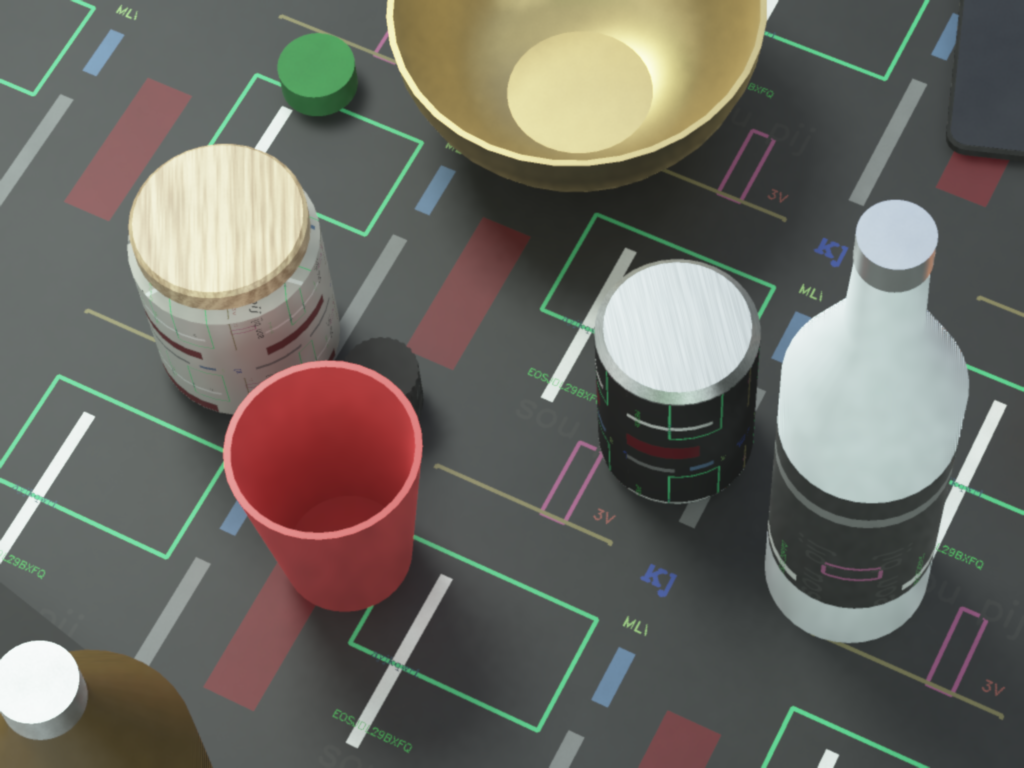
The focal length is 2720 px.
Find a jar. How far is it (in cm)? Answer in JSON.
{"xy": [231, 272], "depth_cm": 122.3}
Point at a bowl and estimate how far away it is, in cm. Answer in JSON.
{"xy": [576, 81], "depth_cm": 139.7}
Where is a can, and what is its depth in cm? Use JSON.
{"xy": [676, 380], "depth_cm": 119.3}
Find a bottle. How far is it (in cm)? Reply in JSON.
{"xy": [866, 440], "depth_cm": 107.8}
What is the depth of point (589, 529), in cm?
128.3
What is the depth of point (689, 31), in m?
1.39
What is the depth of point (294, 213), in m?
1.24
